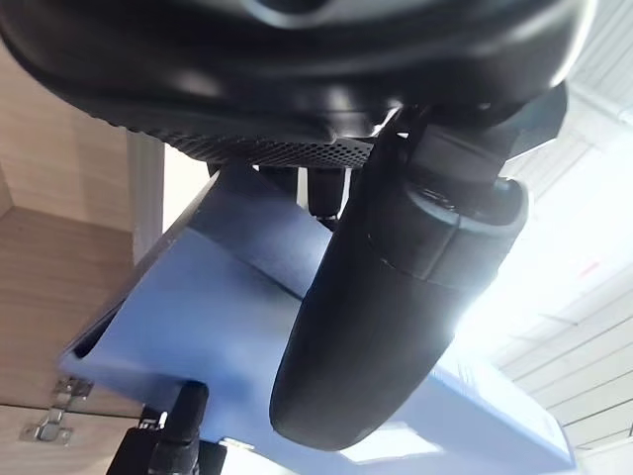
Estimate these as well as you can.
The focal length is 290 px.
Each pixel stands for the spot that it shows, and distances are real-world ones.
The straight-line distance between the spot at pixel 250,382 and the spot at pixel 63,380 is 0.482 metres.
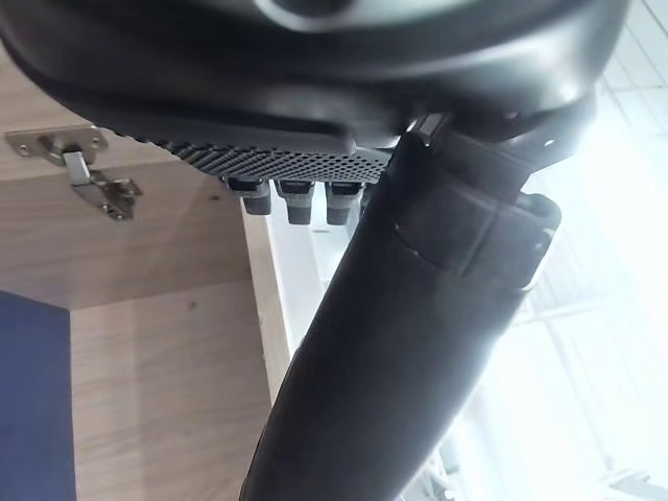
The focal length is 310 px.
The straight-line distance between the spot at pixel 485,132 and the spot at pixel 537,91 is 0.007 metres.
